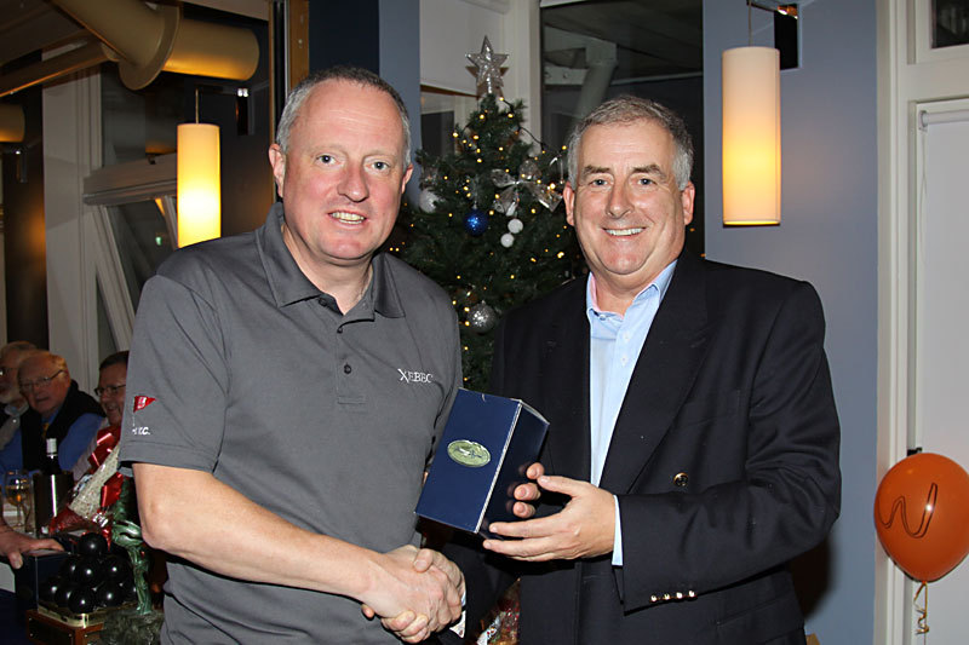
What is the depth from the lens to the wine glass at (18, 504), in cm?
417.6
